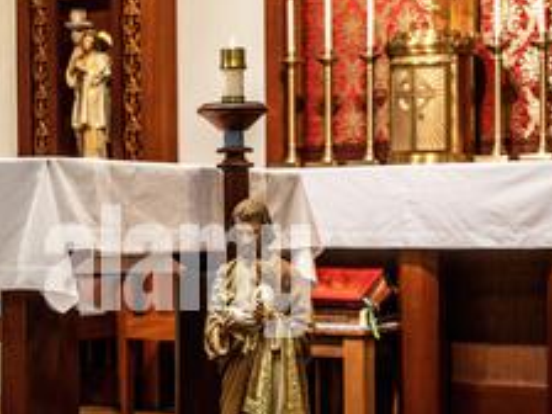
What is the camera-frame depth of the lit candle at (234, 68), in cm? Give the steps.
Edge pixels: (232, 43), (232, 103)
True span across the line of sight ≈ 14.5 cm
Apparent span = 103 - 43 = 60 px
Focal length ≈ 1680 px
Distance = focal length × true span / apparent span = 1680 × 14.5 / 60 = 406.0 cm
